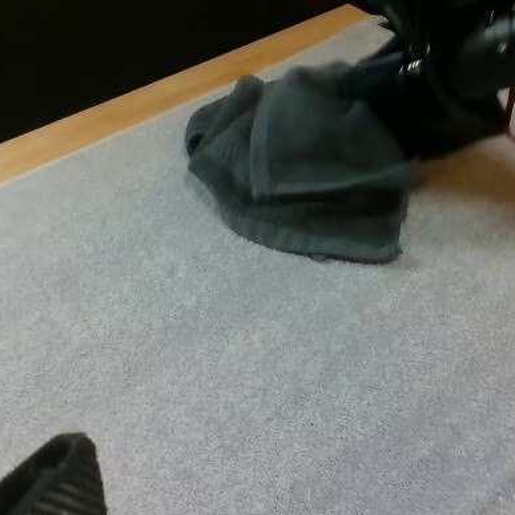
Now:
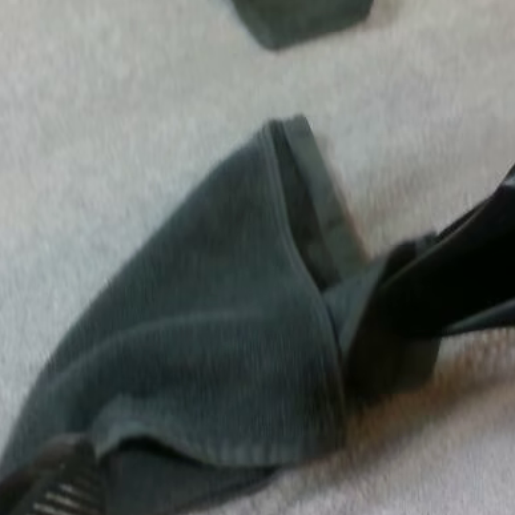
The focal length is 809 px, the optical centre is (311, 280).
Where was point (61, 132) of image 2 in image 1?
[140, 369]
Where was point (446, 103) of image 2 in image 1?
[493, 288]
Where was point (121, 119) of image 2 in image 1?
[193, 348]
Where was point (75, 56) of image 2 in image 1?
[147, 296]
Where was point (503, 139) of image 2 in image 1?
out of view
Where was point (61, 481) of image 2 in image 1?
on the gripper
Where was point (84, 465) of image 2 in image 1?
on the gripper
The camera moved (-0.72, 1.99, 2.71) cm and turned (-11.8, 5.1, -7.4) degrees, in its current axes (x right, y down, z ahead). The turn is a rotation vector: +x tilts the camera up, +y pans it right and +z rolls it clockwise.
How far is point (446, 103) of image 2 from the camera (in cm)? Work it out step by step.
Same point in image 1: (493, 288)
Lens distortion: small
Corrected for the turn = (493, 288) rotated by (11.8, -5.1, 7.4) degrees = (429, 140)
Shift in y = 140 - 103 = 37 px
Pixels from centre = 140 - 280 = -140 px
Depth = (focal length * move down - pixels from centre * move ahead) / shift = (809 * 1.99 - (-140) * 2.71) / 37 = (1609.91 - (-379.4)) / 37 = 1989.31 / 37 = 53.8 cm
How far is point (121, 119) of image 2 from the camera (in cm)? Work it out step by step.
Same point in image 1: (193, 348)
Lens distortion: small
Corrected for the turn = (193, 348) rotated by (11.8, -5.1, 7.4) degrees = (120, 160)
Shift in y = 160 - 119 = 41 px
Pixels from centre = 160 - 280 = -120 px
Depth = (focal length * move down - pixels from centre * move ahead) / shift = (809 * 1.99 - (-120) * 2.71) / 41 = (1609.91 - (-325.2)) / 41 = 1935.11 / 41 = 47.2 cm
